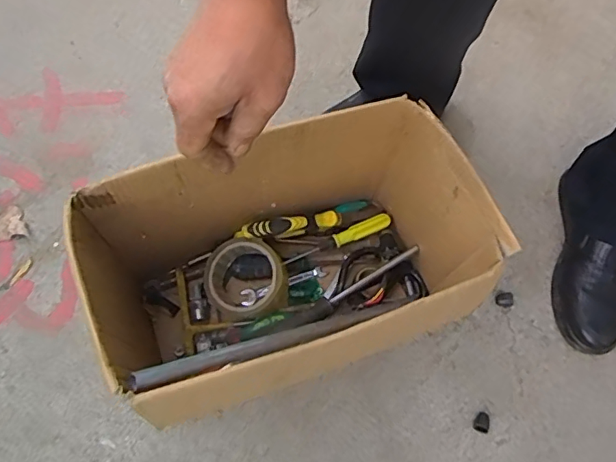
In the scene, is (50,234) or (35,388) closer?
(35,388)

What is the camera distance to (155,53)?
31.99 inches

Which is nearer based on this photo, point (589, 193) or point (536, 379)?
point (589, 193)

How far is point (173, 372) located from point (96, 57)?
58.9cm

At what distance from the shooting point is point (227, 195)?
1.869 ft

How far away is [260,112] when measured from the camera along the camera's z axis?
0.337m

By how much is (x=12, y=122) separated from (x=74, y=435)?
465 millimetres

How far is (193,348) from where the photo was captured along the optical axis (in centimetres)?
62.7

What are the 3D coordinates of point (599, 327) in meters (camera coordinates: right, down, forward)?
(0.366, 0.122, 0.647)

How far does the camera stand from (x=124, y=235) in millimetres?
546

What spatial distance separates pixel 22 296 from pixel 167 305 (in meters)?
0.196

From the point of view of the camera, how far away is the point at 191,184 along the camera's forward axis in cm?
52.0

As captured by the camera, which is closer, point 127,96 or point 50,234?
point 50,234

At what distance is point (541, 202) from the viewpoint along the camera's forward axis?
74.5 centimetres

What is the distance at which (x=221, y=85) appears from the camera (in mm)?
311

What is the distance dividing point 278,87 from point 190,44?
5.9 centimetres

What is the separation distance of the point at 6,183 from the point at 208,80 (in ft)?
1.820

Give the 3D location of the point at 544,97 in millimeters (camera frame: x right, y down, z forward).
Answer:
(377, -213, 821)

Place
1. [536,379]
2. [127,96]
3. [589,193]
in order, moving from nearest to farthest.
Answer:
[589,193], [536,379], [127,96]

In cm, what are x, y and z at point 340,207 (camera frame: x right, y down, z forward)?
(4.4, -3.2, 70.3)

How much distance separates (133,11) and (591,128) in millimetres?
746

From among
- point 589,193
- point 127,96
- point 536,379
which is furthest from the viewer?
point 127,96

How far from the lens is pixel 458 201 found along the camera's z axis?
52.5 cm
